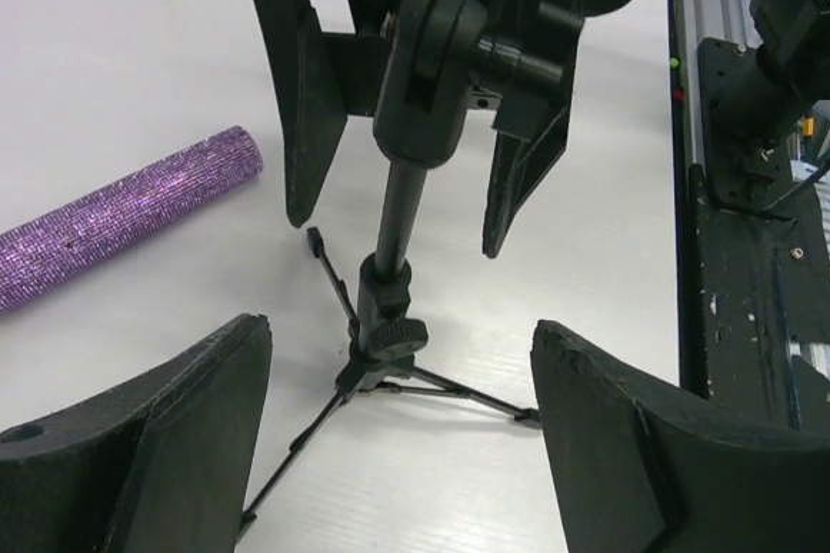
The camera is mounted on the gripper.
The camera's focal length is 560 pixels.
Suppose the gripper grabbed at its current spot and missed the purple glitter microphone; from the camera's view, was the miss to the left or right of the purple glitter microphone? right
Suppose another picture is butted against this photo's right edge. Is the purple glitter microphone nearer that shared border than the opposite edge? no
